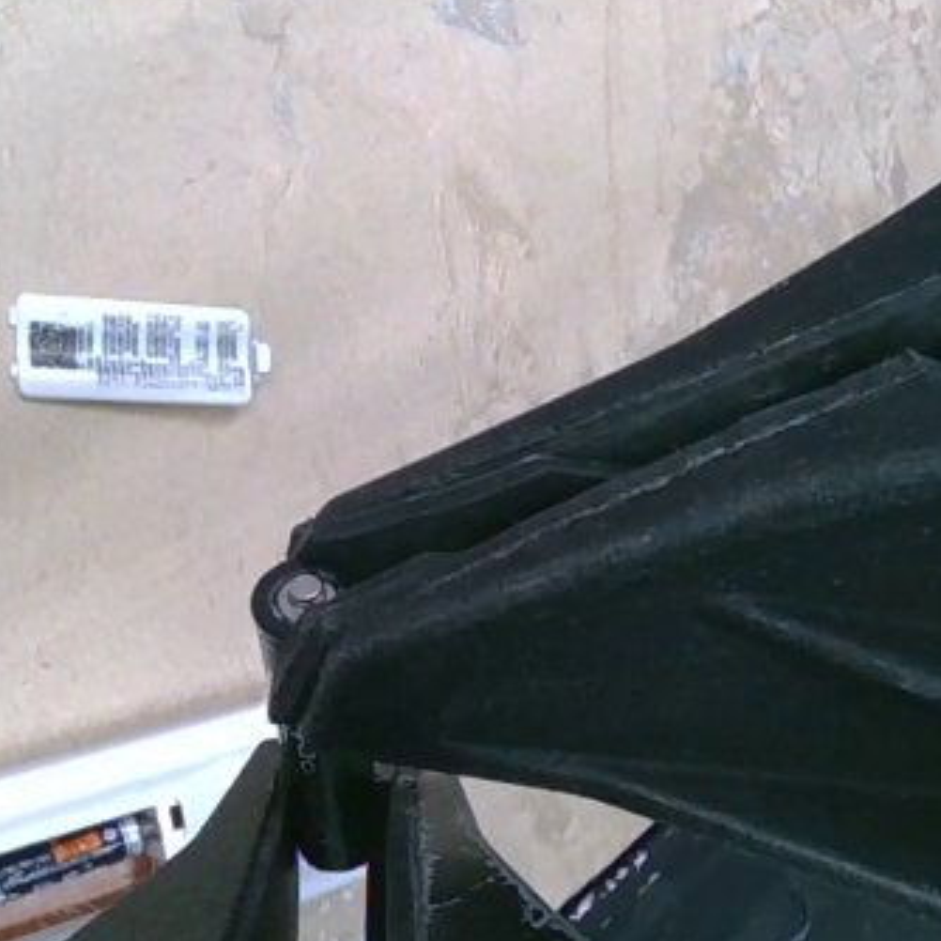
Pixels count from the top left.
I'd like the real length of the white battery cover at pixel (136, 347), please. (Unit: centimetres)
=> 5.9
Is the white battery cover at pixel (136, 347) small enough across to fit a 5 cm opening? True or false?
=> true
